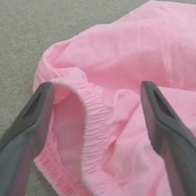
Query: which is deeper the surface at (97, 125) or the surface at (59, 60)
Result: surface at (59, 60)
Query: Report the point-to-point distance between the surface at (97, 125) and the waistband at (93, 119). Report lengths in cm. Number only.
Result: 0.5
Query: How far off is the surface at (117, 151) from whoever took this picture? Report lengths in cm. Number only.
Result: 14.5
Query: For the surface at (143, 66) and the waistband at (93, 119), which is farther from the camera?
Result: surface at (143, 66)
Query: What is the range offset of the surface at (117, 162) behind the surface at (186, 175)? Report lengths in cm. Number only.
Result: 7.3
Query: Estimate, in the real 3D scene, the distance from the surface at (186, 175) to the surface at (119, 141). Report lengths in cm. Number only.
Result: 8.0
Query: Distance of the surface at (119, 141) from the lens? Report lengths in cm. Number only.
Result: 14.8
